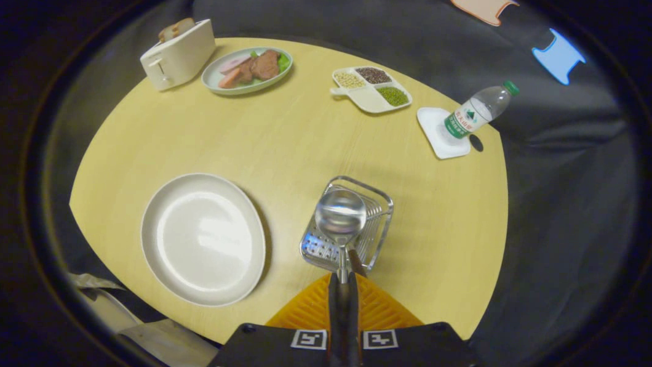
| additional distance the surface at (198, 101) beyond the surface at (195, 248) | 0.091 metres. |
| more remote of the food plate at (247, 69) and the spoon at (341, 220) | The food plate. |
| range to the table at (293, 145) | 0.324 metres. |
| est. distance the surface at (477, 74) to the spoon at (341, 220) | 0.565 metres. |
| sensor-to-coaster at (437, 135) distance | 0.365 metres. |
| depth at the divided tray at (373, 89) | 0.384 metres. |
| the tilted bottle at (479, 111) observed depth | 0.244 metres. |
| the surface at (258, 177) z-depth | 0.299 metres. |
